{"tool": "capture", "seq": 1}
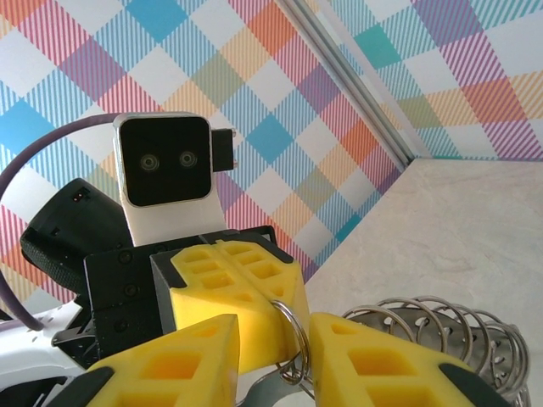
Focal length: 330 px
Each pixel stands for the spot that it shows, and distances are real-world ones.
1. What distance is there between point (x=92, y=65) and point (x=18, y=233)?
36.1 cm.
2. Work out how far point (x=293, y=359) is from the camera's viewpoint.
9.5 cm.
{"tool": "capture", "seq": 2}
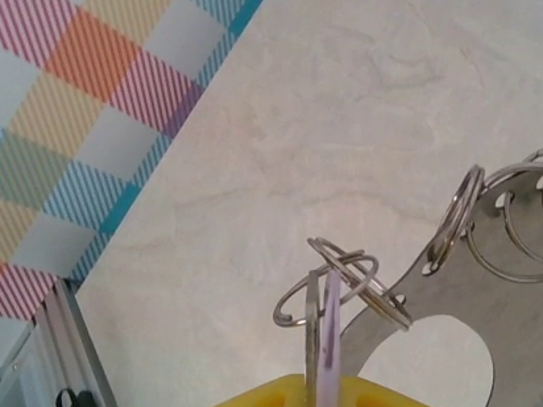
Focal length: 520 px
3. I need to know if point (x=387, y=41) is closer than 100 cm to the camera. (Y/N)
Y.
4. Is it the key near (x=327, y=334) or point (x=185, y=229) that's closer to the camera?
The key near (x=327, y=334).
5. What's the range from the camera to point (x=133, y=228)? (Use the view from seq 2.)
69.0 cm.
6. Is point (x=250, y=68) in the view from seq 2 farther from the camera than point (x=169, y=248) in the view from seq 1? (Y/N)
Y.
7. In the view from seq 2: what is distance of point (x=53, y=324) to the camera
74.6 cm.
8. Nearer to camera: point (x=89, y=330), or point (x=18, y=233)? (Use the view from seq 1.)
Point (x=89, y=330).
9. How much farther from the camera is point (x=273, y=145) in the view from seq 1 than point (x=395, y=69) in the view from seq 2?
32.3 cm.
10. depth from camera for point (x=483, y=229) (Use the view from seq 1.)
56.2 cm.
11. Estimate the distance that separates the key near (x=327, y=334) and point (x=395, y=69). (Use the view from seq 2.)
43.7 cm.
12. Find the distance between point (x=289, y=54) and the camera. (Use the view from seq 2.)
59.1 cm.
